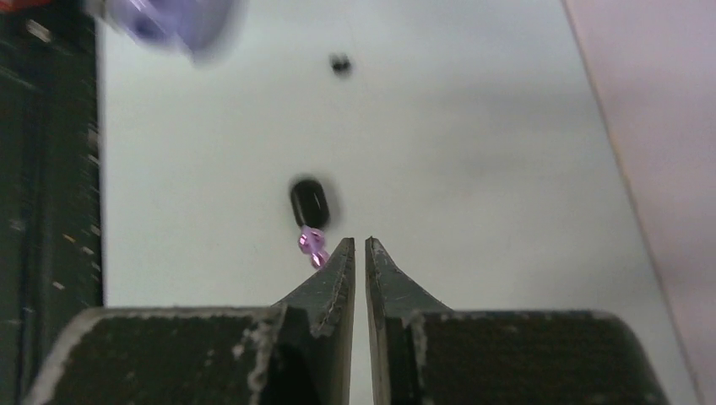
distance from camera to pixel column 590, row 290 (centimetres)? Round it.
50

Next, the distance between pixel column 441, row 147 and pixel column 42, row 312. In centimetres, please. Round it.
47

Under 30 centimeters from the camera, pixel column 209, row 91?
no

